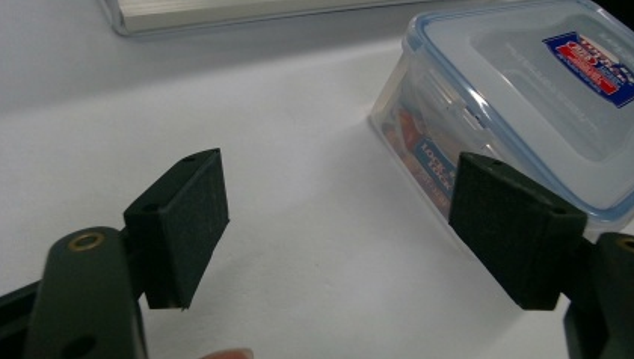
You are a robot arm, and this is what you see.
Which is the more faraway one, the surface at x=606, y=175 or the surface at x=121, y=118?
surface at x=121, y=118
Which is the more faraway one, the surface at x=492, y=26 or the surface at x=607, y=213?
surface at x=492, y=26
What is the depth value of the surface at x=298, y=210 (millimetres)?
165
Less than 90 mm from the camera: is that where the surface at x=506, y=332 is? Answer yes or no.
No
Give me the depth of the surface at x=15, y=92. Give it in millimetres.
156
The surface at x=15, y=92 and the surface at x=298, y=210: distance (millimetres)?
147
